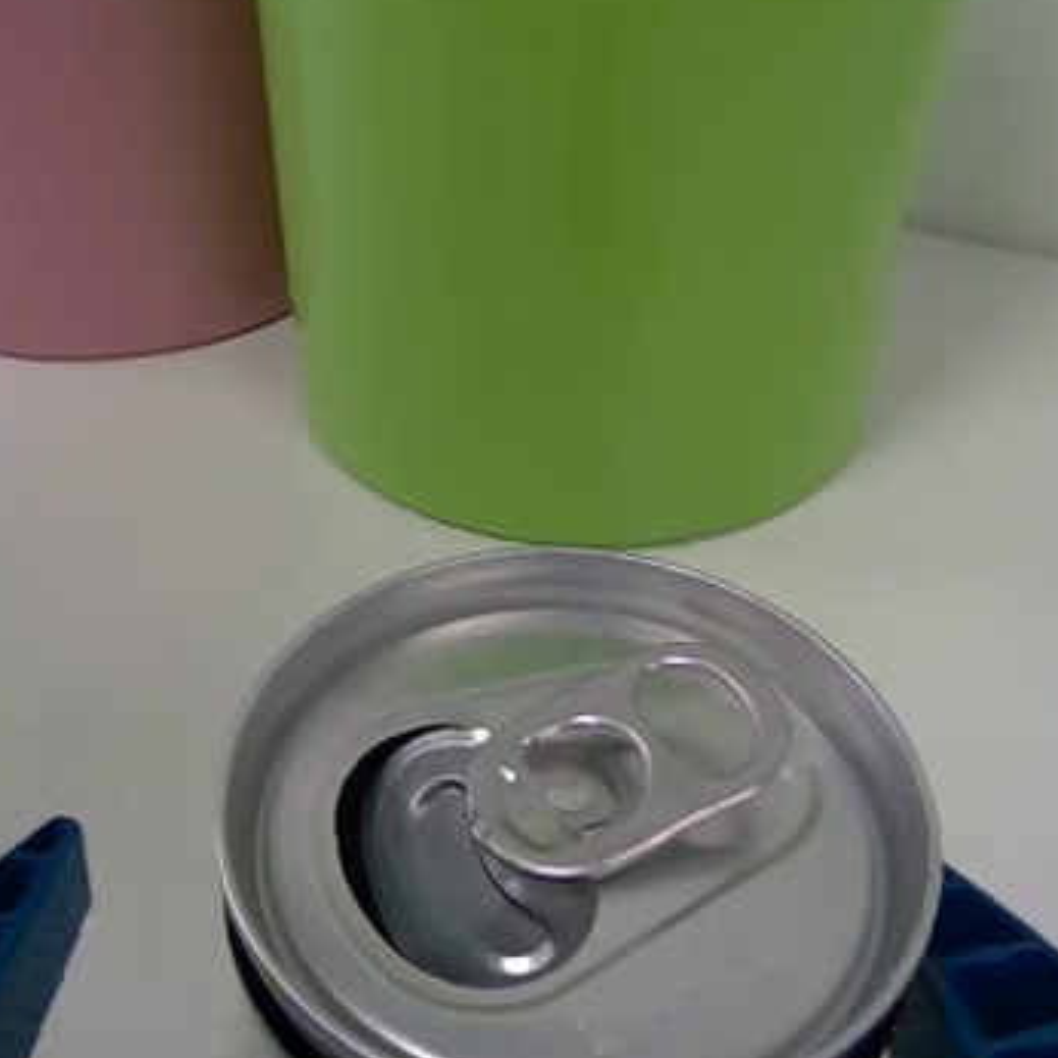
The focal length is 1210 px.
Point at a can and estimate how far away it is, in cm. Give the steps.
Pixel: (564, 976)
Edge pixels: (258, 1010), (897, 1010)
Apparent size = 897 − 258 = 639 px
Actual size ≈ 4.2 cm
Depth = focal length × actual size ÷ apparent size = 1210 × 4.2 ÷ 639 = 8.0 cm
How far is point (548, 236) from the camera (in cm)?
23.3
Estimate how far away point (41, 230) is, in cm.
32.3
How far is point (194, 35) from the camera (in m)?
0.303
